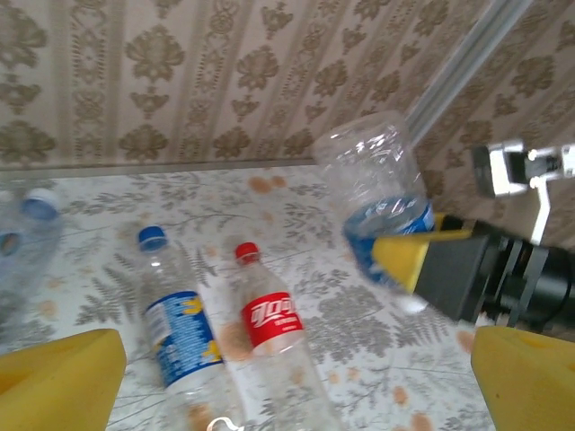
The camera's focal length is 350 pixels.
Which is farther from the spot the photo was taken from, the spot at [70, 383] or the spot at [259, 145]? Answer in JSON.
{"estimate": "spot at [259, 145]"}
Which is farther from the spot the photo was taken from, the spot at [60, 350] or the spot at [65, 48]? Answer in JSON.
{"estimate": "spot at [65, 48]"}
What's the z-distance of the spot at [525, 281] from the camera, in mm? Answer in JSON.
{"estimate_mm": 213}
Give me the range from the camera to the spot at [526, 176]. (Unit: mm) Answer in JSON.
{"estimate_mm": 232}
